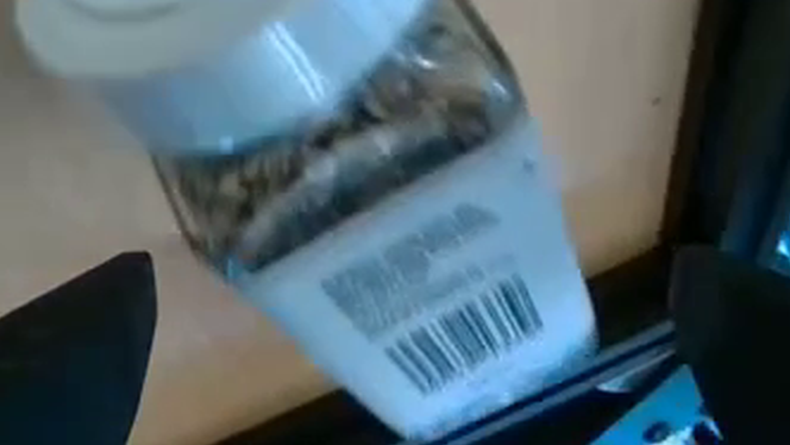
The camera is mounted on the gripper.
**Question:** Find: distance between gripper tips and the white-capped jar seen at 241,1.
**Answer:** 0.054m.

